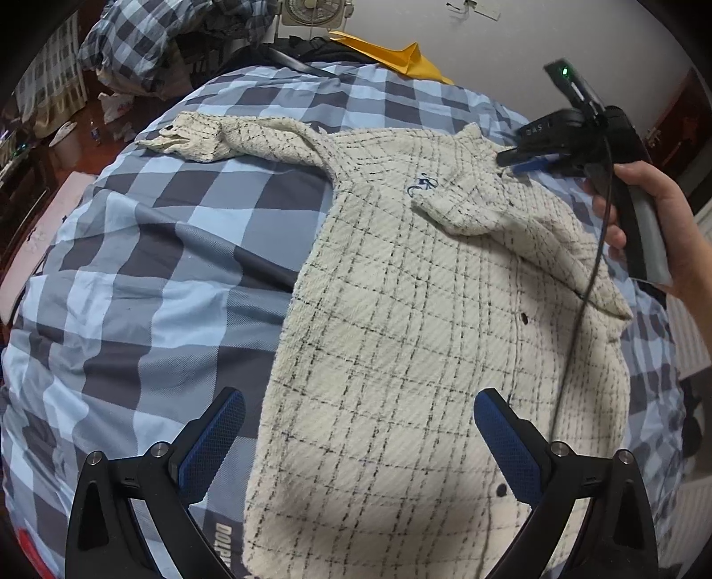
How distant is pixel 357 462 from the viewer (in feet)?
0.68

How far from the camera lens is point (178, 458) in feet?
0.19

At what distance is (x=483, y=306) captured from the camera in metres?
0.29

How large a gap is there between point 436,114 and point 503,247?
409mm

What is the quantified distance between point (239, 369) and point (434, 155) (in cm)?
43.9

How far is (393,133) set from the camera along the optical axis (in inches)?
16.19

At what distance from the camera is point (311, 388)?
22.3 centimetres

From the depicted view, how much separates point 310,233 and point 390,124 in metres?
0.33

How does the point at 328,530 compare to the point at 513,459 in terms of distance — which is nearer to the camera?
the point at 513,459

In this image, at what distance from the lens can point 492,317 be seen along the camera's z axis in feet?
0.94

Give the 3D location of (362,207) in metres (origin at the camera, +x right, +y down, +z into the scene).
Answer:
(0.001, -0.113, 0.296)

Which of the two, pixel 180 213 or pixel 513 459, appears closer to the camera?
pixel 513 459

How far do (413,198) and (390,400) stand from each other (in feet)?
0.83

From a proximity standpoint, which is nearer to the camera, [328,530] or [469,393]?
[328,530]

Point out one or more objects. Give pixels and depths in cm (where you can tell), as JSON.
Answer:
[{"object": "yellow envelope", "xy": [395, 55]}, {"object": "fan", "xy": [311, 11]}, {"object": "checked pillow", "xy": [147, 40]}, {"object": "cream checked shirt", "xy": [400, 334], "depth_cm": 25.2}, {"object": "blue embroidered logo", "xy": [422, 185], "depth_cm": 36.6}]

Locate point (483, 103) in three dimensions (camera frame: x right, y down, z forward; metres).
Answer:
(0.351, -0.589, 0.568)

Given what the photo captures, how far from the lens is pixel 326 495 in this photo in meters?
0.19

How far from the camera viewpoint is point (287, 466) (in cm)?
18.9
